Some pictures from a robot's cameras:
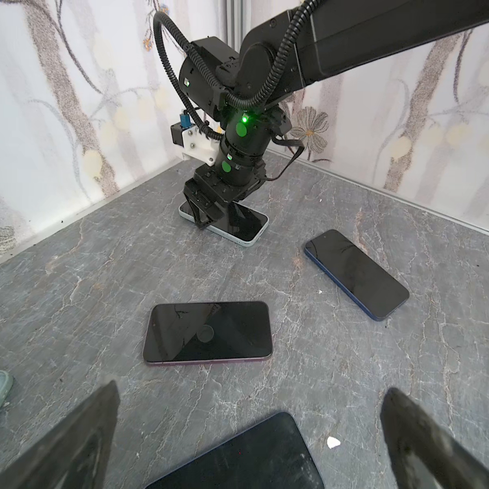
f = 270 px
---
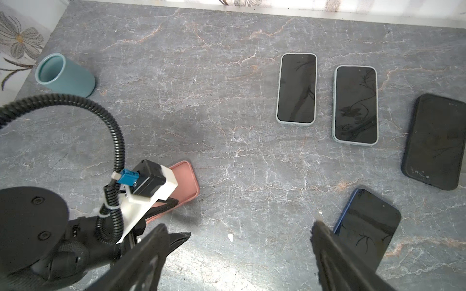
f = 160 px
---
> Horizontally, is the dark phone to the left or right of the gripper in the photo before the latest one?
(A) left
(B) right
(B) right
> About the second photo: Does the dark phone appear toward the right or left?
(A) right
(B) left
(A) right
